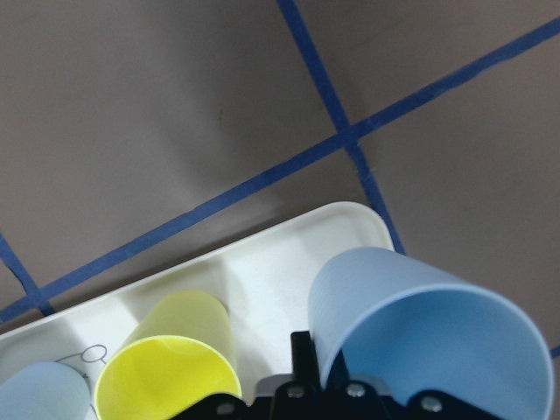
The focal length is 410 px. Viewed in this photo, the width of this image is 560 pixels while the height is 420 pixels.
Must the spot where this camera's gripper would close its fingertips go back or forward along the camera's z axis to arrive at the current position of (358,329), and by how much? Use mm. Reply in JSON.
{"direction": "forward", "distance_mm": 38}

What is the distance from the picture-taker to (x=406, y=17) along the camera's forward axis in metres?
0.262

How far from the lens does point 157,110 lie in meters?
0.261

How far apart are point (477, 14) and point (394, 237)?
15.9 centimetres

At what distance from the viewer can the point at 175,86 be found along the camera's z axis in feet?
0.849

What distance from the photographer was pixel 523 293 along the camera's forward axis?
12.48 inches

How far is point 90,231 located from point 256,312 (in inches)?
5.05

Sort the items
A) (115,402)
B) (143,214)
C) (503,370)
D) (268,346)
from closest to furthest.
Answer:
1. (503,370)
2. (115,402)
3. (143,214)
4. (268,346)

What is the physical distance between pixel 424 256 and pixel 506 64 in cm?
14.4

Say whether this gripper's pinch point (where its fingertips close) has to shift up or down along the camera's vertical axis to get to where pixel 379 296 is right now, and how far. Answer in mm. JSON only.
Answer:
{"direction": "up", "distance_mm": 30}

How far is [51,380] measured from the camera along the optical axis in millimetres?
267

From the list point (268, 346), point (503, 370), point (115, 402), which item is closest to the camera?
point (503, 370)

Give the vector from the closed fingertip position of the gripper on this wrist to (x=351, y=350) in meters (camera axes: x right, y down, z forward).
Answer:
(0.021, 0.009, 0.034)

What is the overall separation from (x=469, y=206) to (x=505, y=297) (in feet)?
0.270

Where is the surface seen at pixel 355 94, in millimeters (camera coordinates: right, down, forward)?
(49, -78, 271)

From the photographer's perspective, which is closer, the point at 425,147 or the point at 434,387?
the point at 434,387

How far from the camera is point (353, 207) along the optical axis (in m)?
0.283

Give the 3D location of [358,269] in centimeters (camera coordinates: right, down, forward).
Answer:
(3.2, 2.4, 17.0)

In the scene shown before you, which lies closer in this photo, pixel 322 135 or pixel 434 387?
pixel 434 387

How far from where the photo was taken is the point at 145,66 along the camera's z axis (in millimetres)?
255

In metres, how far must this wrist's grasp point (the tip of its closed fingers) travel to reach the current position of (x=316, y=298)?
0.028

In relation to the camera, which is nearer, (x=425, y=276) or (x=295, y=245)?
(x=425, y=276)

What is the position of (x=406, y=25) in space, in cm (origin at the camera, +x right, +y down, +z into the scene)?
(8.1, -12.1, 26.4)

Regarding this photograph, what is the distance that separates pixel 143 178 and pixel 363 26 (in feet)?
0.572

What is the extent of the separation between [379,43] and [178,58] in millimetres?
129

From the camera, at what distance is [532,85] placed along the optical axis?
281 millimetres

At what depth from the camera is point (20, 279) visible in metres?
0.276
